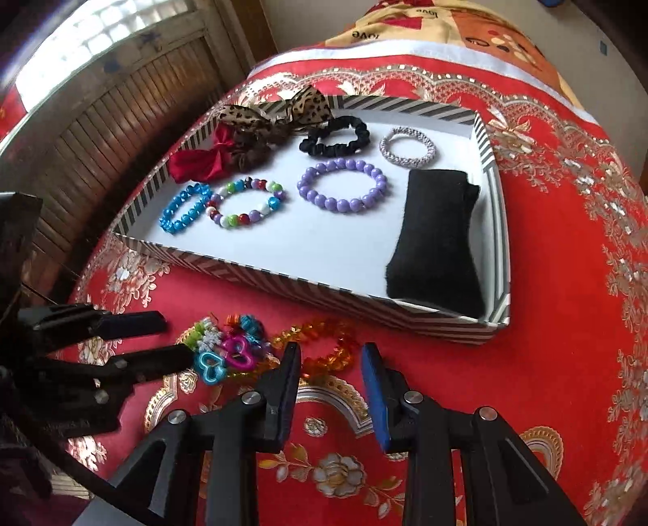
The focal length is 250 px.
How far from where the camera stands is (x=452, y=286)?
4.31 inches

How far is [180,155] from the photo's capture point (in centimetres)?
21.7

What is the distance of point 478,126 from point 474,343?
0.200 metres

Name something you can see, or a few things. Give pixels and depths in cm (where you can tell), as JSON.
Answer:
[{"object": "silver bracelet", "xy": [407, 147]}, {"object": "patterned bedcover", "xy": [425, 24]}, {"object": "purple bead bracelet", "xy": [342, 184]}, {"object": "orange bracelet", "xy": [319, 347]}, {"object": "striped tray", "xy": [283, 278], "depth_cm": 11.9}, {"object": "multicolour bead bracelet", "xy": [247, 202]}]

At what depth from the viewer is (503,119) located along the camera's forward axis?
0.697ft

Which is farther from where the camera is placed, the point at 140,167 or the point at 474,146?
the point at 140,167

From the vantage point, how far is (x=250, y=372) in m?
0.131

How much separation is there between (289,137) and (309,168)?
0.292 ft

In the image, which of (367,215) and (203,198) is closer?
(367,215)

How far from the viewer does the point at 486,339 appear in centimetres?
10.2

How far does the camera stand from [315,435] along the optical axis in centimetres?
11.6

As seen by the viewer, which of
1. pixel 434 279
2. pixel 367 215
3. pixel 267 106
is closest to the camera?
pixel 434 279

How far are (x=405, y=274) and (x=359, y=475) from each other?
0.106 meters

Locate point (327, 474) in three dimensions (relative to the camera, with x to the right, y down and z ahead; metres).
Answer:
(0.001, 0.099, 0.105)

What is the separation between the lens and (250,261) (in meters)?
0.172

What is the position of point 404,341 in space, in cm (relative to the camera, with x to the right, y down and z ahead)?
(4.3, 3.0, 13.0)

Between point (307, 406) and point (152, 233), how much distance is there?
236mm

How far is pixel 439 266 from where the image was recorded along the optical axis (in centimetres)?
11.2
